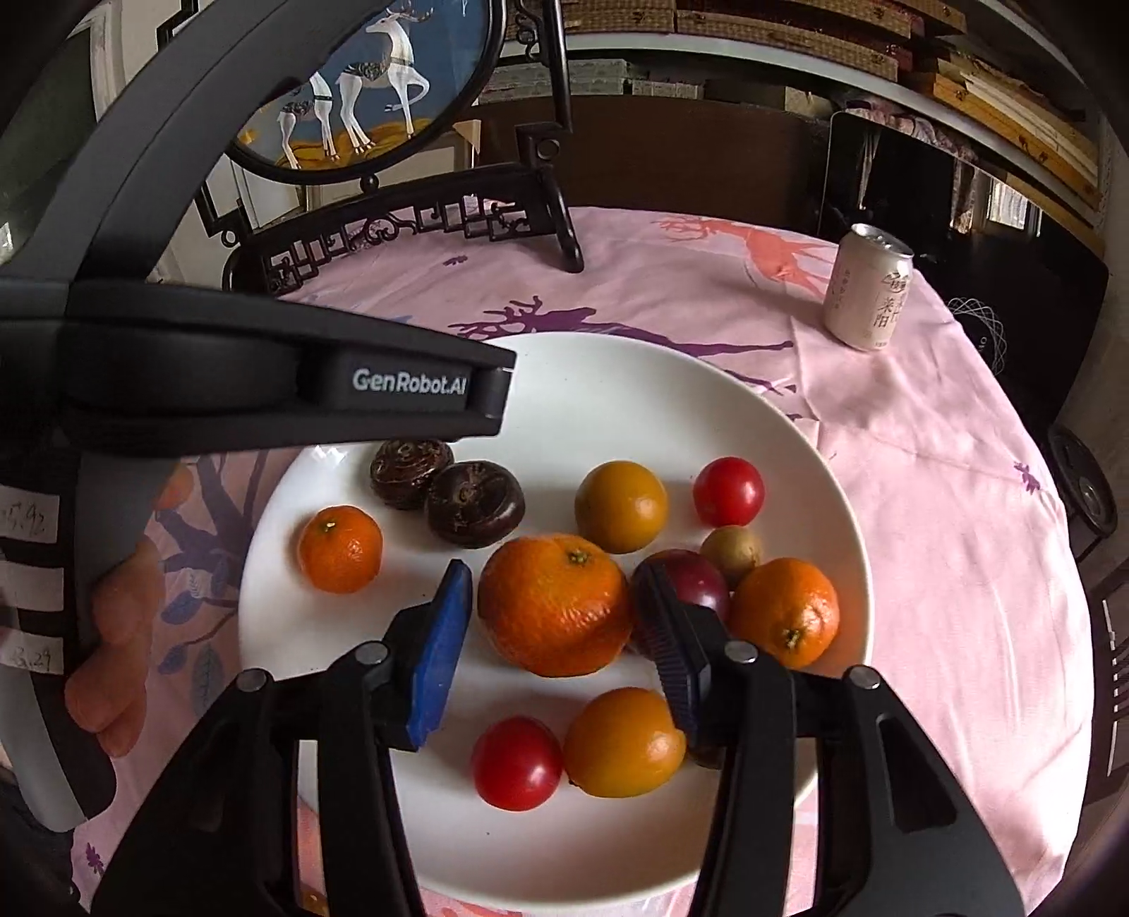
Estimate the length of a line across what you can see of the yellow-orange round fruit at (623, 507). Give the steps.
Physical span ~ 3.6 cm
Edges: (582, 481), (660, 532)
Apparent span = sqrt((660 - 582)**2 + (532 - 481)**2) = 93 px
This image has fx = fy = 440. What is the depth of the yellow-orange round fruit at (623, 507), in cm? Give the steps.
Distance from the camera = focal length * physical span / apparent span = 440 * 3.6 / 93 = 17.0 cm
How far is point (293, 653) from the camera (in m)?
0.140
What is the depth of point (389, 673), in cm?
7.1
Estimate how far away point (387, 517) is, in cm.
19.4
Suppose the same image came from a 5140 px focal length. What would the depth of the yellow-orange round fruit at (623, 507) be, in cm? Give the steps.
Distance from the camera = focal length * physical span / apparent span = 5140 * 3.6 / 93 = 199.0 cm
